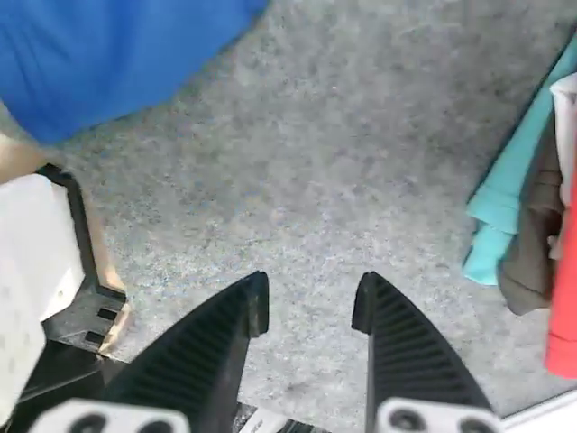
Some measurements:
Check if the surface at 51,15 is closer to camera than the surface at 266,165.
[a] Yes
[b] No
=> [a] Yes
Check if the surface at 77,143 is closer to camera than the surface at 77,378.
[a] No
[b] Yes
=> [b] Yes
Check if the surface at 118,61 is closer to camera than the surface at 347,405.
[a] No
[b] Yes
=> [b] Yes
